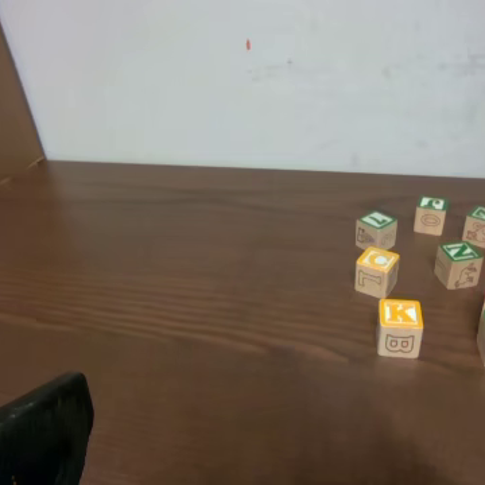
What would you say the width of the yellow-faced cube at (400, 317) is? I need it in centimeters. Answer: 3.1 cm
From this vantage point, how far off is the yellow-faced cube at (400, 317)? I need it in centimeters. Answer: 31.3 cm
